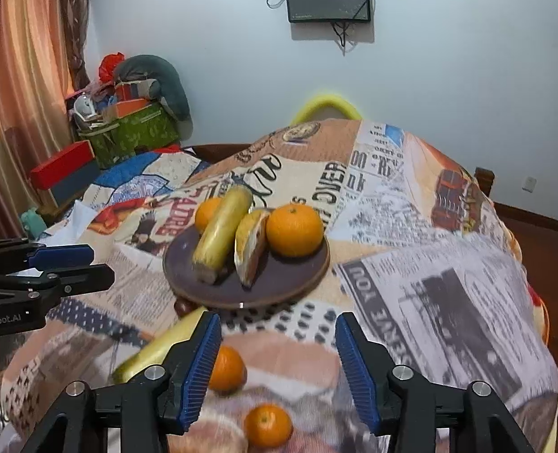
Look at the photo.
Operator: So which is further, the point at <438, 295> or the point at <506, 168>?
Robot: the point at <506, 168>
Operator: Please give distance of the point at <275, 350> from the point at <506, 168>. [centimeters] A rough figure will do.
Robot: ~168 centimetres
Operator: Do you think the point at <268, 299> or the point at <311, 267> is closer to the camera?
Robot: the point at <268, 299>
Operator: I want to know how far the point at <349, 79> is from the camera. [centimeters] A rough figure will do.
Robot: ~126 centimetres
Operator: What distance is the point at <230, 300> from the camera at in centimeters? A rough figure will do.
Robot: ~26 centimetres
